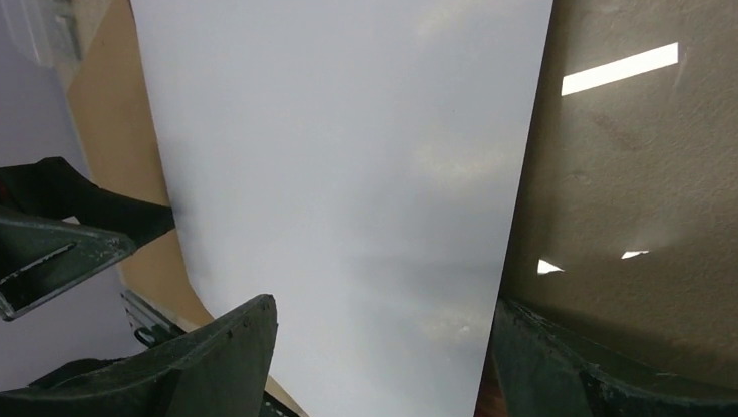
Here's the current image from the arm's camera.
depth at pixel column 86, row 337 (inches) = 30
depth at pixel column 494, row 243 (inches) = 6
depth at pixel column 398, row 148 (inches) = 7
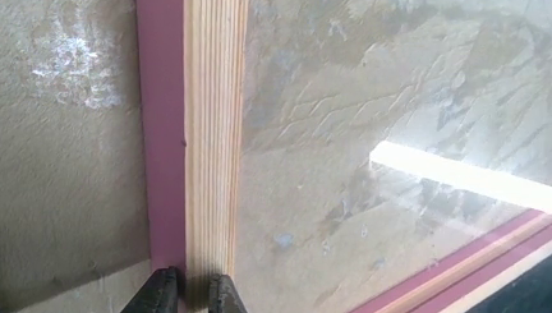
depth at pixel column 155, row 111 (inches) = 5
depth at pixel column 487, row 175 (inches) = 11
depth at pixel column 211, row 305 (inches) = 4
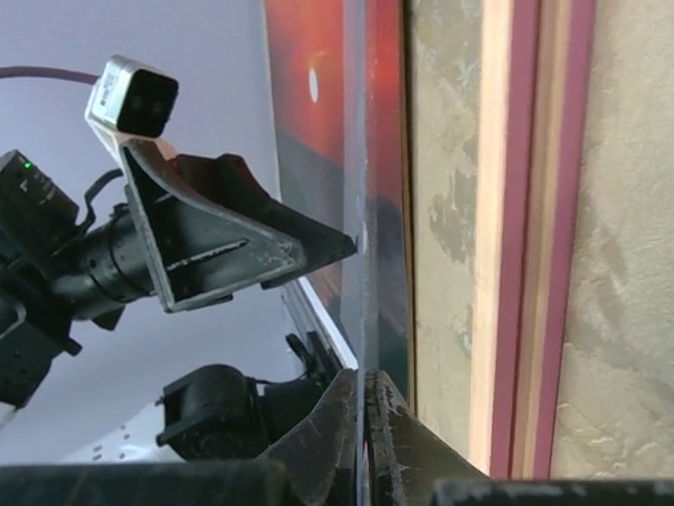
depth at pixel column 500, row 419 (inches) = 7
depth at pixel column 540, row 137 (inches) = 6
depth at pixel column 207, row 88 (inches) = 28
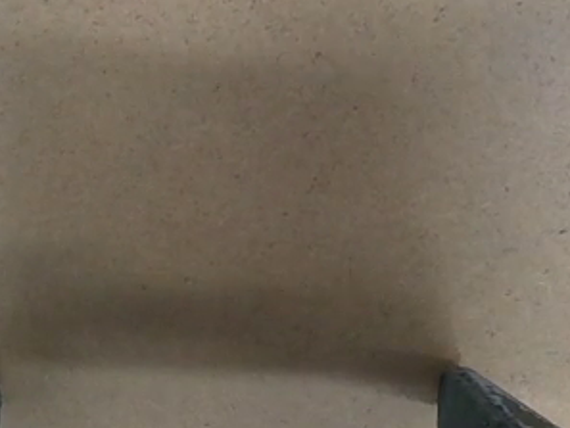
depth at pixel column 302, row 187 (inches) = 5
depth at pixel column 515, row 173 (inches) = 5
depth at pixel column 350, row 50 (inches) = 4
